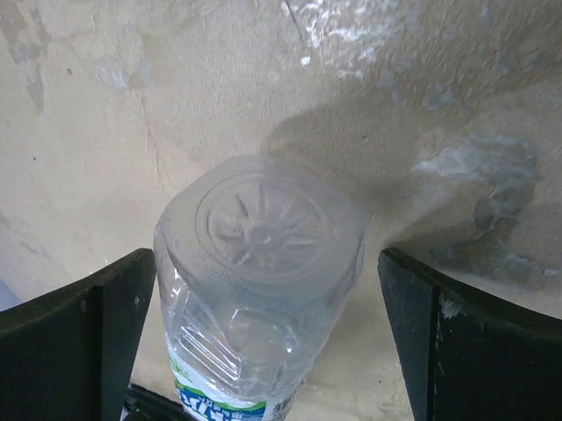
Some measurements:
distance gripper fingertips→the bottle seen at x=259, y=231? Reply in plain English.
Distance from the claw tips to the bottle seen at x=259, y=231 is estimated at 1.0 in.
